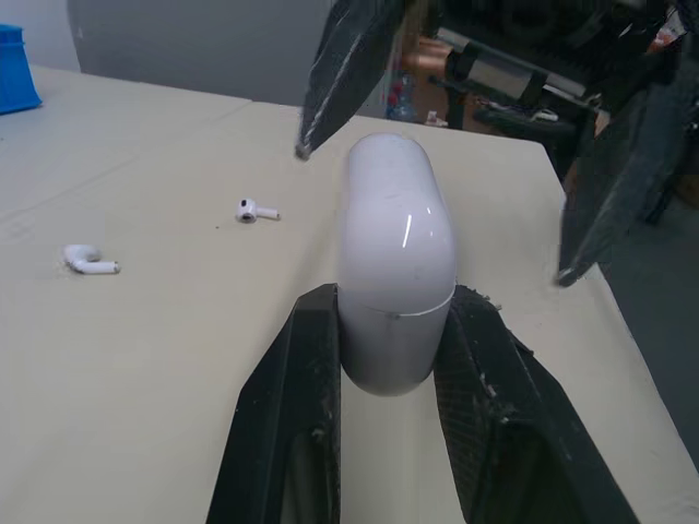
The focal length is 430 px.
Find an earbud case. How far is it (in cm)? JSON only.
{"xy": [393, 251], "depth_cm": 6.8}
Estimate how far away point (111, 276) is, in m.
0.23
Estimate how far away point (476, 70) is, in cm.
12.8
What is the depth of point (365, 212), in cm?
7.2
